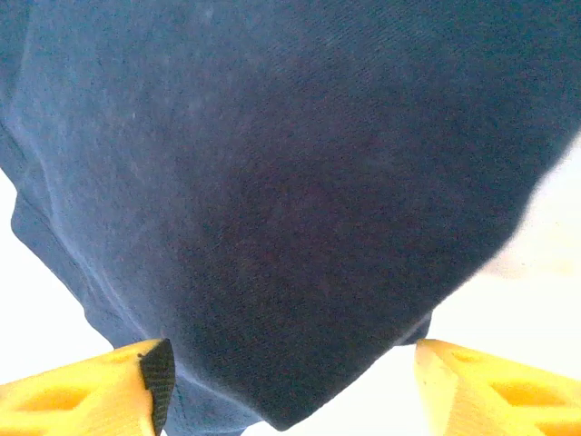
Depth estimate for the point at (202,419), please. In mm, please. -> 148mm
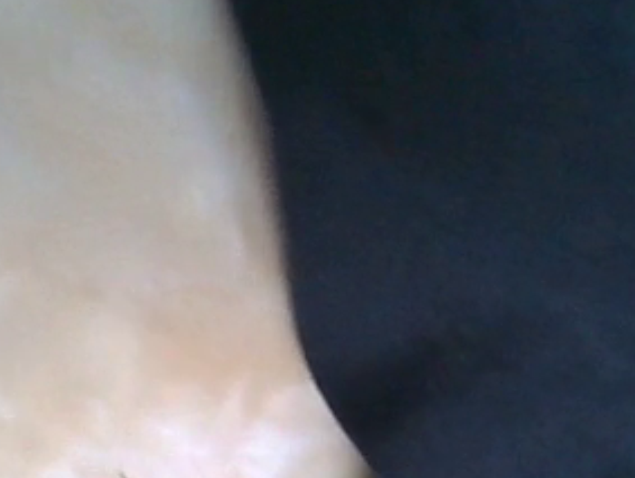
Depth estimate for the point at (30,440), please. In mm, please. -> 127mm
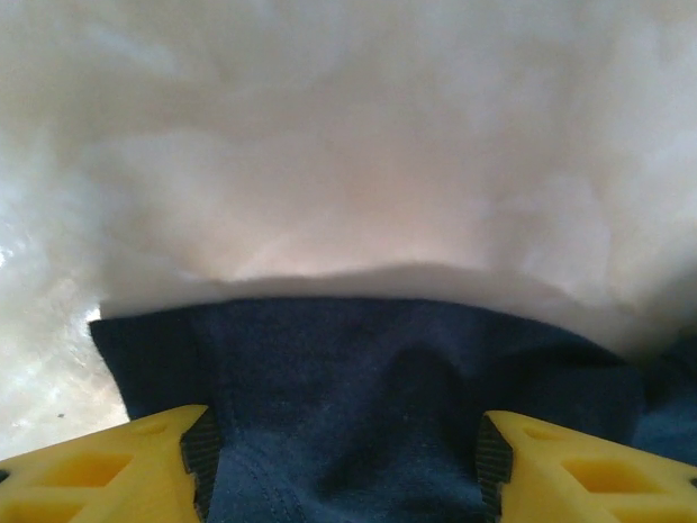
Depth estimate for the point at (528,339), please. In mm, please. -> 104mm
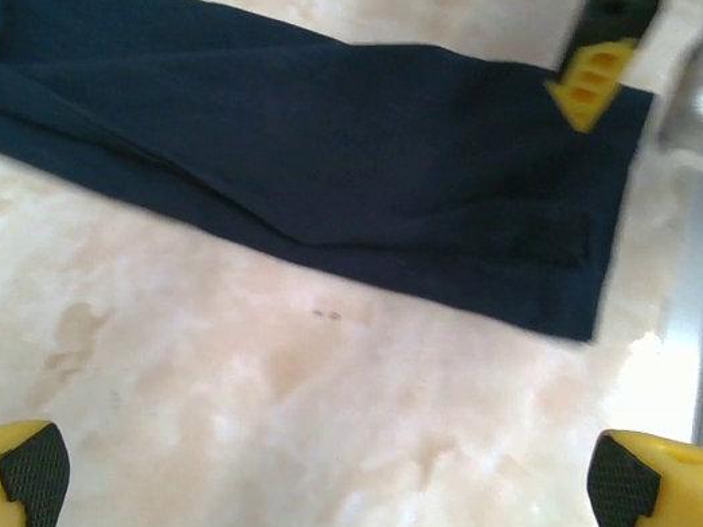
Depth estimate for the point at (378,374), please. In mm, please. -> 260mm
